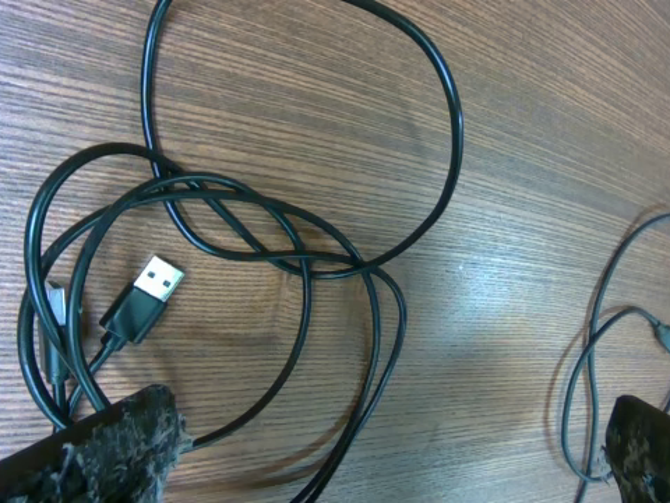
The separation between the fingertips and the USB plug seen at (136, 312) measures 11.0 cm.
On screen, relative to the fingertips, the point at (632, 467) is lower.
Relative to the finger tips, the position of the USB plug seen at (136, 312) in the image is higher.
